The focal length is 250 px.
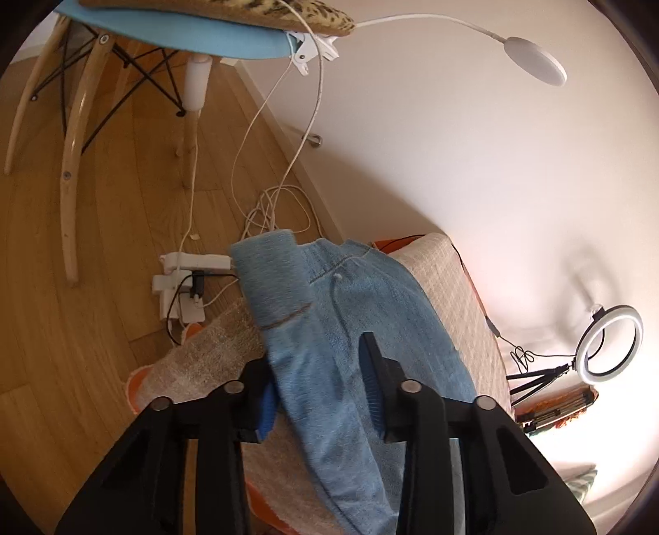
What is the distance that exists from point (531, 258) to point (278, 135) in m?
0.954

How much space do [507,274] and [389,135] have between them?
511mm

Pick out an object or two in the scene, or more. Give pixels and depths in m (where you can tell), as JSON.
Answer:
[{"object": "blue jeans", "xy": [339, 278], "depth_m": 0.183}, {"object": "ring light", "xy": [610, 344]}, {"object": "clip lamp", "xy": [536, 60]}, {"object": "wooden floor", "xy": [82, 329]}, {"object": "pants", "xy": [350, 338], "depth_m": 0.158}]

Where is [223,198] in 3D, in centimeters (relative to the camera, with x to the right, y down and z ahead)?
(-26.0, -19.4, 59.1)

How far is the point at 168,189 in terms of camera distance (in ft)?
1.561

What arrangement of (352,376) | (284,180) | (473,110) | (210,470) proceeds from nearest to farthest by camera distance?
(210,470) < (352,376) < (473,110) < (284,180)

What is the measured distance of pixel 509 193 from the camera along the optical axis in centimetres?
49.0

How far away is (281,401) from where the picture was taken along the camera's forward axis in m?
0.091

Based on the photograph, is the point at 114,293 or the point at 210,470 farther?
the point at 114,293

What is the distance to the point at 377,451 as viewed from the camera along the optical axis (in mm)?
126

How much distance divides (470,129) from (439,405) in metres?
0.697

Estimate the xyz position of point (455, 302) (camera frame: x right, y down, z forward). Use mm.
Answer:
(211, 46, 367)

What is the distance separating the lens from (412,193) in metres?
0.653

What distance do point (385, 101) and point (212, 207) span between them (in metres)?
0.581

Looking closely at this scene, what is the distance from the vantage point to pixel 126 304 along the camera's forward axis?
33.8cm

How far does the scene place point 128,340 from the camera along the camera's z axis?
0.318m

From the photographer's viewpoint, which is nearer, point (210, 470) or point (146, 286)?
point (210, 470)

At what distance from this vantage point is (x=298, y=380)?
0.098 m
